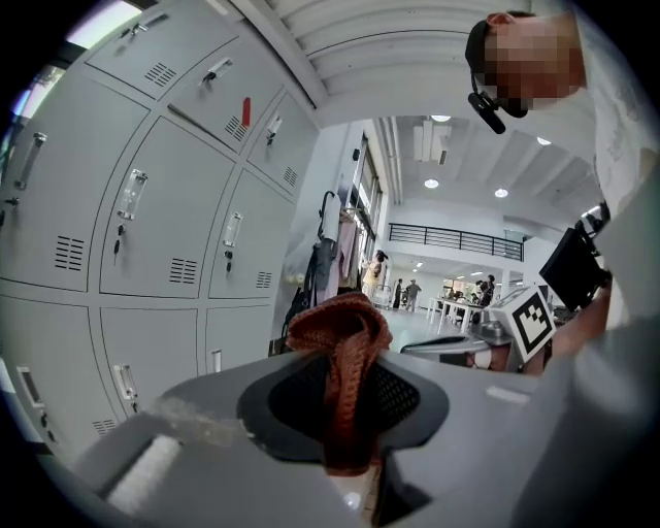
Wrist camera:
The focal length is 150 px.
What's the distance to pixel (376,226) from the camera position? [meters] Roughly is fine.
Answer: 5.58
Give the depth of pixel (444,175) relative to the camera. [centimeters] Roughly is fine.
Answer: 459
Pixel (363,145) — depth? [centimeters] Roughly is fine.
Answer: 356
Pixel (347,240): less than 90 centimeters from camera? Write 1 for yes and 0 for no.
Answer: 0
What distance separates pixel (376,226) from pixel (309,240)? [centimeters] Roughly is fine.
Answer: 495
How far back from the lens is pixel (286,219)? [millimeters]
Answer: 640
